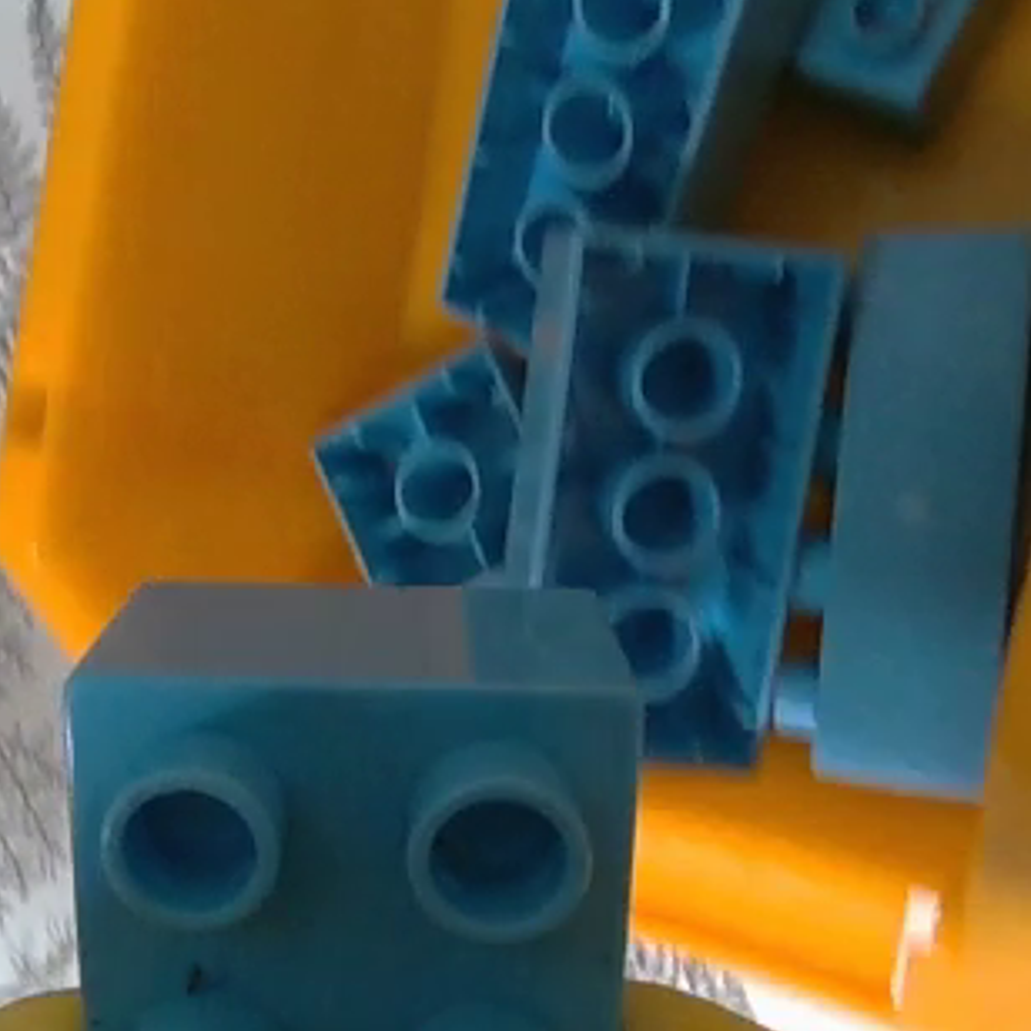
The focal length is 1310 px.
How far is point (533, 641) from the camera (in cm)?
7.7
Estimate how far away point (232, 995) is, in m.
0.07
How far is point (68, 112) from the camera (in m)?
0.15
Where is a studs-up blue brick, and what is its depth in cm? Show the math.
Location: (356, 811)
Opposite edges: (82, 979), (620, 979)
Apparent span = 620 − 82 = 538 px
True span ≈ 3.0 cm
Depth = focal length × true span / apparent span = 1310 × 3.0 / 538 = 7.3 cm
